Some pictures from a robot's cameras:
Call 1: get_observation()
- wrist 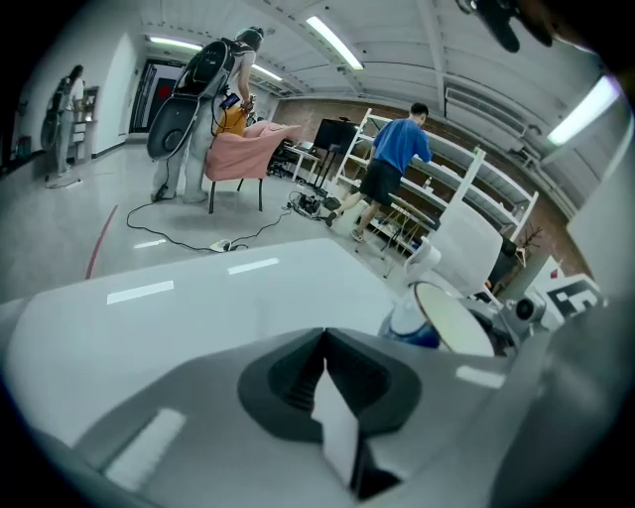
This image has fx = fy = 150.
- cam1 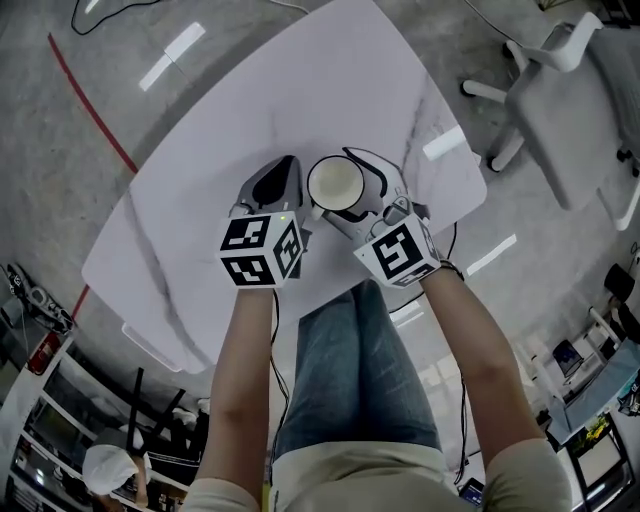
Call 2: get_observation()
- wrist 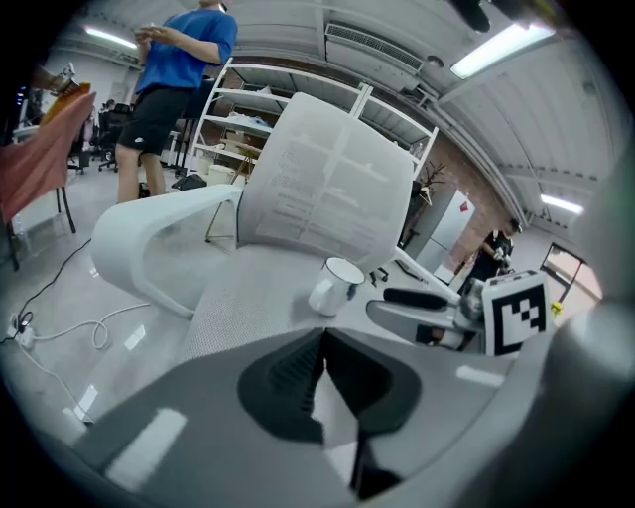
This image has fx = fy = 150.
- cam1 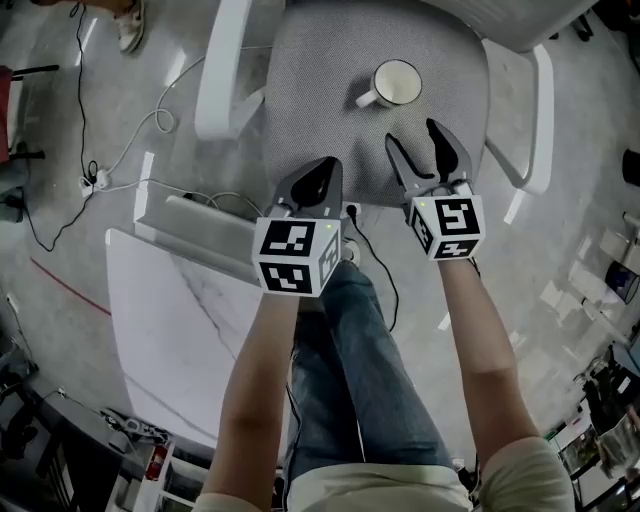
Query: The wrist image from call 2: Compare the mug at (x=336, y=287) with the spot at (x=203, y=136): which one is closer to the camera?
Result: The mug at (x=336, y=287).
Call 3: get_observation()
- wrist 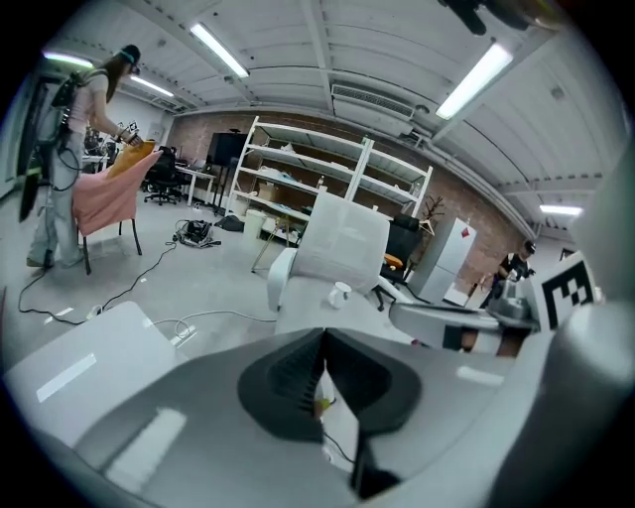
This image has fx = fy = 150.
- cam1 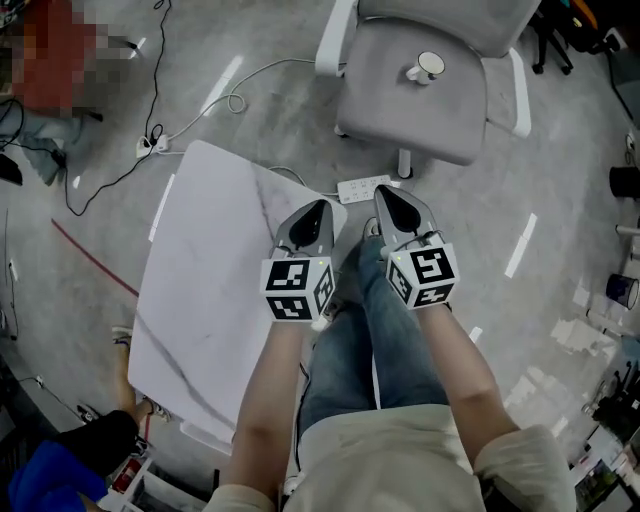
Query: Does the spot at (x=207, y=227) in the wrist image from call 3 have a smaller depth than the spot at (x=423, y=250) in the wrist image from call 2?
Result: Yes.
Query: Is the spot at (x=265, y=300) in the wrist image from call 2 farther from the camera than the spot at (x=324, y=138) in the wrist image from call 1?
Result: No.
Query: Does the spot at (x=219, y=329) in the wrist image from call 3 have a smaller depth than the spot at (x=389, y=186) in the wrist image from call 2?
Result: No.
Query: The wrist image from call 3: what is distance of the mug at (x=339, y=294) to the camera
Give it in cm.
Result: 57 centimeters.
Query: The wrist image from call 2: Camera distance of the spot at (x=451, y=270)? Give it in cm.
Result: 254 centimeters.
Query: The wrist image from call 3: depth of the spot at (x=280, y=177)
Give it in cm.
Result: 211 centimeters.
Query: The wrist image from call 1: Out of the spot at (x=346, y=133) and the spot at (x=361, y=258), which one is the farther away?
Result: The spot at (x=346, y=133).
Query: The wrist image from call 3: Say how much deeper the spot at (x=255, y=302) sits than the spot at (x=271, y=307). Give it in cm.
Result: 45 centimeters.
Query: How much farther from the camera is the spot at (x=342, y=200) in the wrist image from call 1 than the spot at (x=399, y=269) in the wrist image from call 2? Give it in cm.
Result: 69 centimeters.
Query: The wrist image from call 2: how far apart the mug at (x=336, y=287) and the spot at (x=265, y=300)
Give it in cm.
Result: 13 centimeters.
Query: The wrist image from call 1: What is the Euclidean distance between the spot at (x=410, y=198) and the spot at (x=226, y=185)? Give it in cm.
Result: 290 centimeters.
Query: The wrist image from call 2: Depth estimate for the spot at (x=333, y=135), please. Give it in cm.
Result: 33 centimeters.
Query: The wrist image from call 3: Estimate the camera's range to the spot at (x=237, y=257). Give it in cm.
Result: 149 centimeters.
